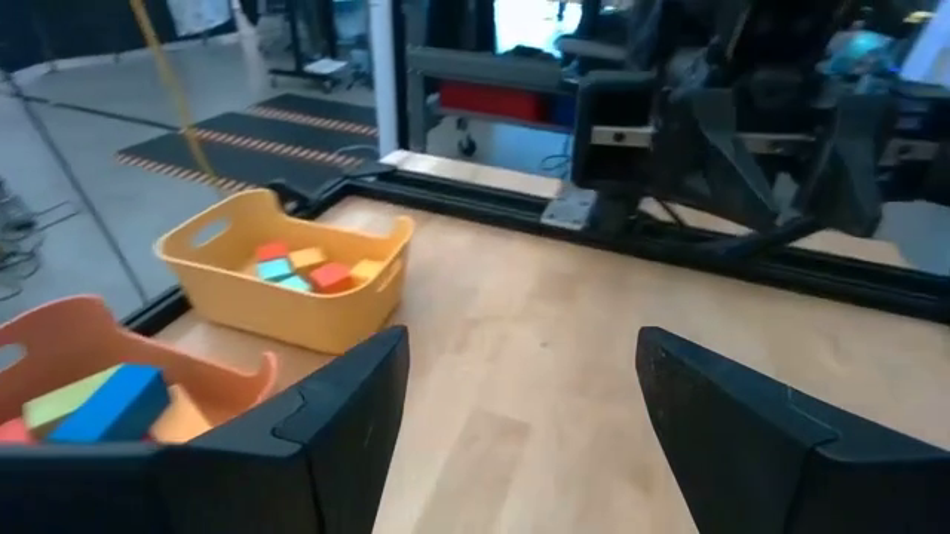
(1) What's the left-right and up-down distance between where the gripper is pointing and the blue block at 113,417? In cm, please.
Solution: 23.2 left; 12.6 down
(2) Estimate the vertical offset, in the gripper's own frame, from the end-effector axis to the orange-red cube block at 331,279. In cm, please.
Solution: 11.0 down
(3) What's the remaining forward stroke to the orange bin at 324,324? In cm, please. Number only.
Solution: 25.5
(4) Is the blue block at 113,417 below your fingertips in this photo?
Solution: yes
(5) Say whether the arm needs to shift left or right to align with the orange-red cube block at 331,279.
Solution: left
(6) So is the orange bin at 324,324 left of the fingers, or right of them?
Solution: left
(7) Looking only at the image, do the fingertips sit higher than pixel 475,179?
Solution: no
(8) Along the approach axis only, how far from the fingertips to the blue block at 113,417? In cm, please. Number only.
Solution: 14.3
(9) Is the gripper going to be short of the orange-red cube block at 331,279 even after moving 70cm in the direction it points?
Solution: no
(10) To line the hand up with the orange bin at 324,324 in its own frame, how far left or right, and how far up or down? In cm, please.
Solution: 13.7 left; 11.7 down
